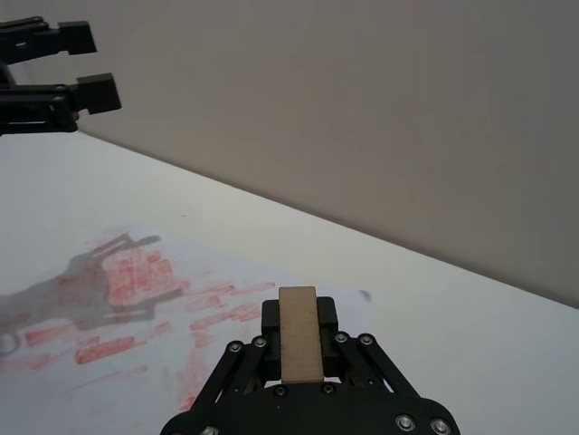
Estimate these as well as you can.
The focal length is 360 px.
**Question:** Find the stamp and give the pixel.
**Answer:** 298,334

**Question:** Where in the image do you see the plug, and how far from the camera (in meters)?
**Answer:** I can't see the plug here.

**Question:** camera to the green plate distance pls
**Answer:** This image doesn't seem to have a green plate in it.

